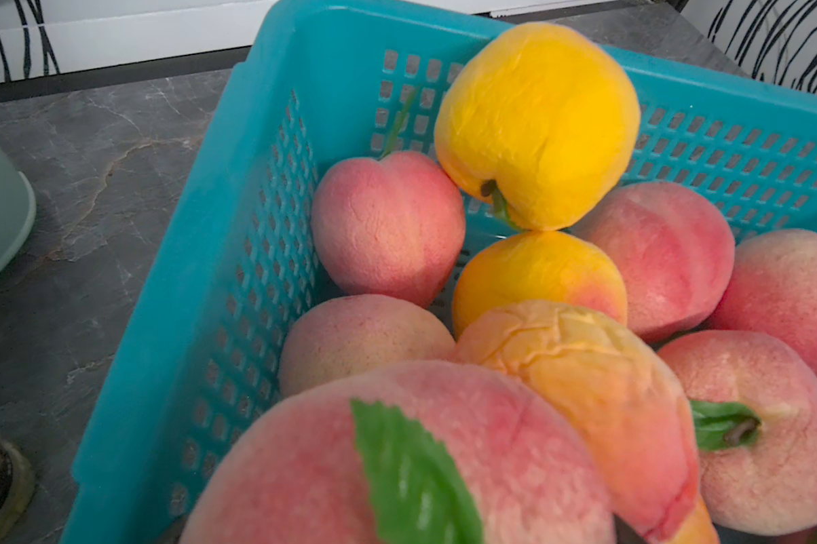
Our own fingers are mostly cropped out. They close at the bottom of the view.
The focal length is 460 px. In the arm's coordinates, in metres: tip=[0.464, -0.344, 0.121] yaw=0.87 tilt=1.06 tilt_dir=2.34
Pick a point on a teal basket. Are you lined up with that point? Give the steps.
Teal basket: pixel (792, 159)
Going straight down, the gripper lands at: (393, 532)
Offset right in the picture ≈ 0.223 m
Offset up in the picture ≈ 0.173 m
Picture right, in the arm's axes = (cos(yaw), sin(yaw)) = (cos(0.87), sin(0.87)) = (0.645, 0.764)
Picture up, in the arm's axes = (-sin(yaw), cos(yaw)) = (-0.764, 0.645)
Move = offset right · picture right + offset up · picture up = 0.223 · (0.645, 0.764) + 0.173 · (-0.764, 0.645) = (0.012, 0.282) m
New position = tip + move = (0.464, -0.344) + (0.012, 0.282) = (0.476, -0.062) m
Distance to move = √(0.012² + 0.282²) = 0.282 m
Lined up (within 0.02 m)? 0.282 ≥ 0.02, so no
